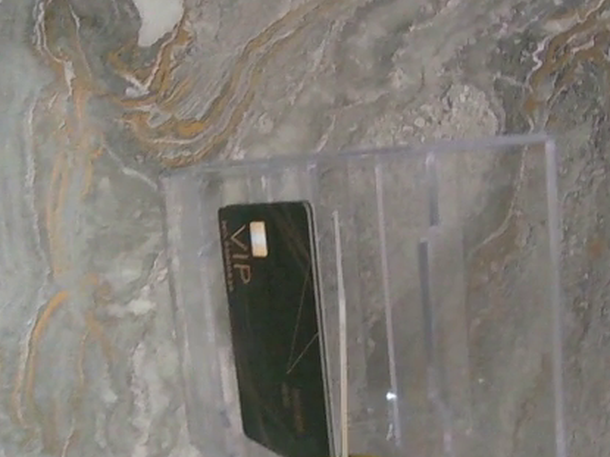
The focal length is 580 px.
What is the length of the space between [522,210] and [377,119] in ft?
0.22

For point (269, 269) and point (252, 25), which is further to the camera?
point (252, 25)

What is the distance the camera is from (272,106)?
8.37 inches

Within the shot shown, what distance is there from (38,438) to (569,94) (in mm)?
241

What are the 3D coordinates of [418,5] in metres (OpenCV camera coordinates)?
(0.042, -0.082, 0.215)

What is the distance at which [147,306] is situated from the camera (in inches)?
8.40

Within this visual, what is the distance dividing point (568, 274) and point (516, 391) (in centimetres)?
5.2

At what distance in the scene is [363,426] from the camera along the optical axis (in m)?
0.22

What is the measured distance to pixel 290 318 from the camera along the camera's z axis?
0.18 m

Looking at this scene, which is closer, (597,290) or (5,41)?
(5,41)

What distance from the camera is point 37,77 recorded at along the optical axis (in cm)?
20.6

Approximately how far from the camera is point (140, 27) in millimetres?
207

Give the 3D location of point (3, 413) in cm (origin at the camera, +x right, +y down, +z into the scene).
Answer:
(-11.1, 6.8, 21.1)

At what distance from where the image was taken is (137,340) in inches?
8.42

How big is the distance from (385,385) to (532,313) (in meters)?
0.07

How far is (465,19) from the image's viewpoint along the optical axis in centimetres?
21.6

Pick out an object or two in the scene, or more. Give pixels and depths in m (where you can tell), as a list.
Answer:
- dark card (281, 328): 0.180 m
- clear tray (487, 307)
- pale card (341, 335)

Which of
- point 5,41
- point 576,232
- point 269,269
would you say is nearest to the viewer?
point 269,269
